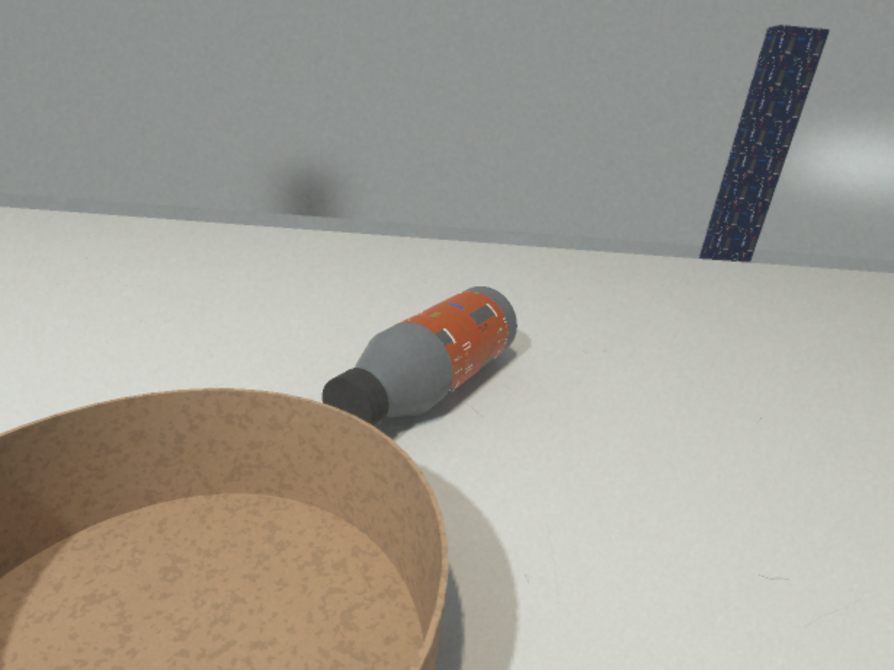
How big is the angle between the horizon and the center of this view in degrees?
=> 23
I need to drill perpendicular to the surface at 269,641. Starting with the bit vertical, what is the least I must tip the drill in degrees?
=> 0
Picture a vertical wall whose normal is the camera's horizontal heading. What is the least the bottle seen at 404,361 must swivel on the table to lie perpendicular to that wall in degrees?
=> 28
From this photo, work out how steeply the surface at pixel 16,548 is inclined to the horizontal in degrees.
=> 89
